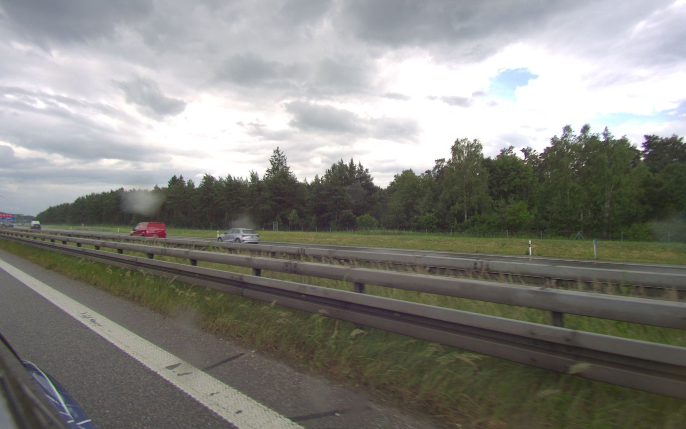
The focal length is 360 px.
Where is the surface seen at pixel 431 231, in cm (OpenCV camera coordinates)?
(1382, 254, 5285)

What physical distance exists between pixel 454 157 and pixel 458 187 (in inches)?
171

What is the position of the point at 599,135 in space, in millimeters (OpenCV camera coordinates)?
(31808, -9163, 43355)

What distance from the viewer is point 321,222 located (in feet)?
236

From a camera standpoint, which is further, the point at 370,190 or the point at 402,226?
the point at 370,190

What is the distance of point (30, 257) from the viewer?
13.8 m

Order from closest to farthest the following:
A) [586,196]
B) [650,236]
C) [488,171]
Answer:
[650,236] → [586,196] → [488,171]

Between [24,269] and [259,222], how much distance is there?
220ft

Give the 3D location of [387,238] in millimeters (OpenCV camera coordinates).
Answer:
(5999, 2950, 42741)

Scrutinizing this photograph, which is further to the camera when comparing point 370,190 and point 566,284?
point 370,190

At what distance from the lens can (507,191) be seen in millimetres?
56104

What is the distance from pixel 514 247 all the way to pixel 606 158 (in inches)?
679

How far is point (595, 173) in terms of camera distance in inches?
1634

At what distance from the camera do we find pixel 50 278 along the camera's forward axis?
938cm

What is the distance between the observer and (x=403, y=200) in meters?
67.4

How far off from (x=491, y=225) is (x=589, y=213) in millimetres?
10293

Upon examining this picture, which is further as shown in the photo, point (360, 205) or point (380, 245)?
point (360, 205)

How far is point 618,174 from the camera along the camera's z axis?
39.2m

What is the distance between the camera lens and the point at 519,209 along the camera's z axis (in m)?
41.7

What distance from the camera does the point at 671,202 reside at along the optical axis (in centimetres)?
4411

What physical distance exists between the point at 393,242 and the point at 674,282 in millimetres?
37305

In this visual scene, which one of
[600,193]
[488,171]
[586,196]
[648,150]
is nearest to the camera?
[586,196]

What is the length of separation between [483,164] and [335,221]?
27068 millimetres
